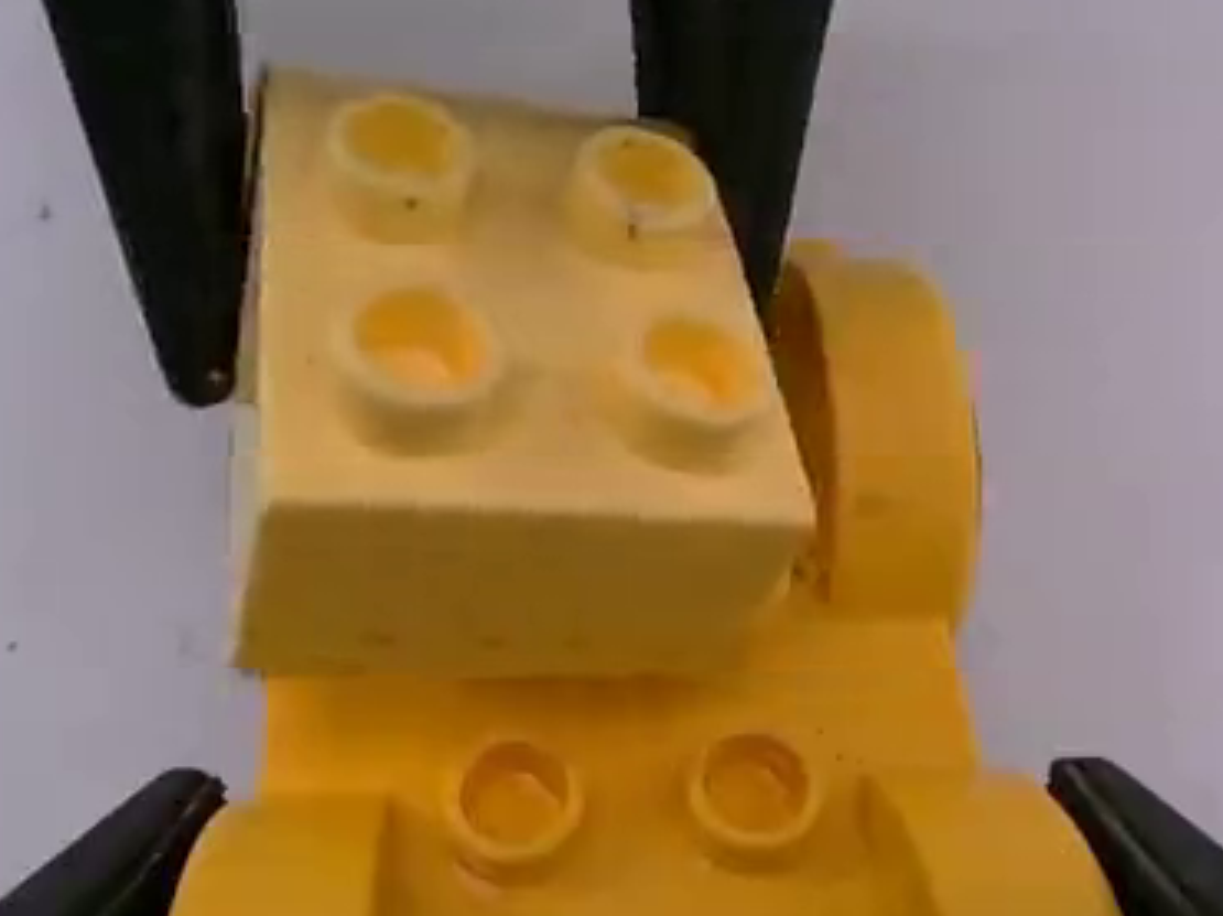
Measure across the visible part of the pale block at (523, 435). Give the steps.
Real size ~ 3.9 cm
Edge pixels: (520, 677), (529, 108)
Apparent size = sqrt((529 - 520)**2 + (677 - 108)**2) = 569 px
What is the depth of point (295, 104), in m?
0.088
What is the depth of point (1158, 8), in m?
0.187
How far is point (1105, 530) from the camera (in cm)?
12.9
